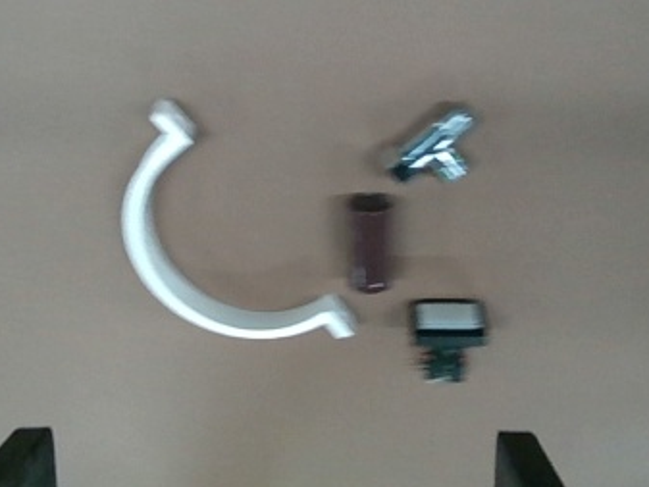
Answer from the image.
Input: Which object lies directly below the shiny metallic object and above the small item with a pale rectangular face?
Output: A dark reddish-brown cylinder lies between them.
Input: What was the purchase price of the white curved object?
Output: The photo cannot show that.
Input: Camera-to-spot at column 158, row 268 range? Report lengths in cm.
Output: 51.3
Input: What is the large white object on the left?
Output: A C-shaped curved piece.
